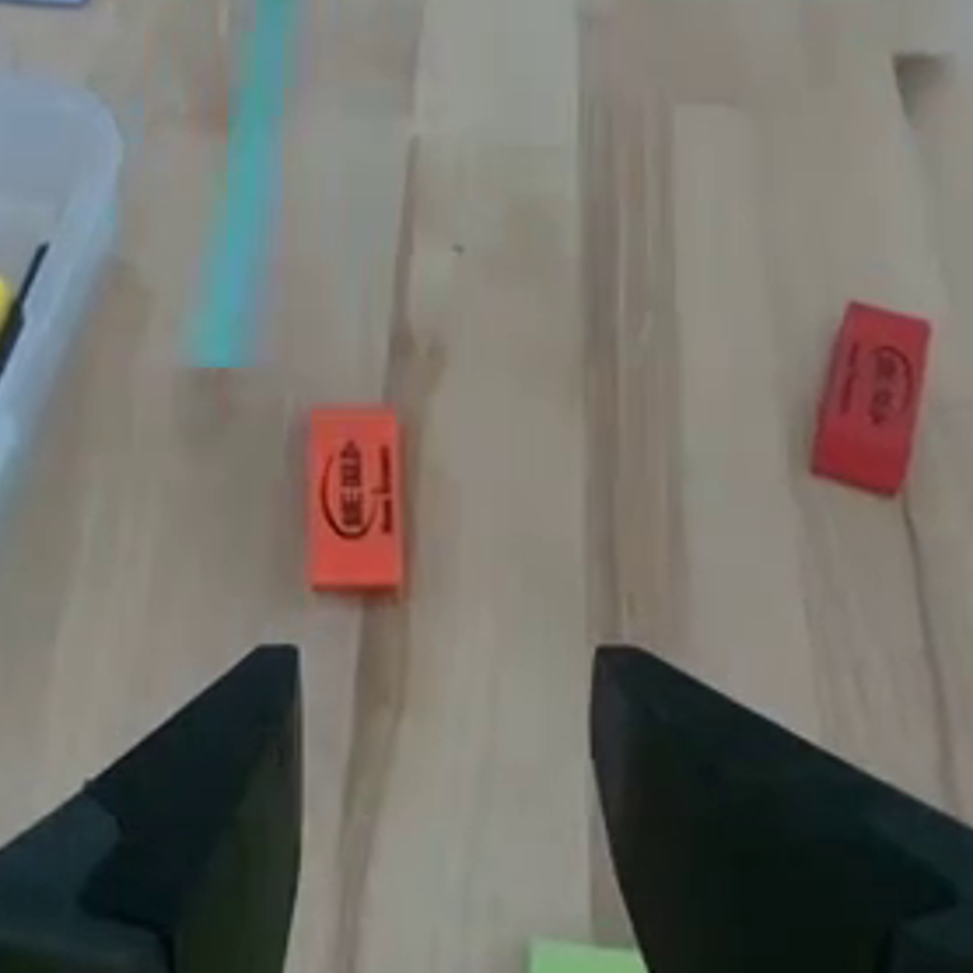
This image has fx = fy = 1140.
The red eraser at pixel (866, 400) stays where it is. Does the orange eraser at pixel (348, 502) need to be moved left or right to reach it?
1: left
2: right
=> 2
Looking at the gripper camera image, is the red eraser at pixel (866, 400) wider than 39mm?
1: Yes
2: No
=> 2
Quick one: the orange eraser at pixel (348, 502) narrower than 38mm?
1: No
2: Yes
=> 2
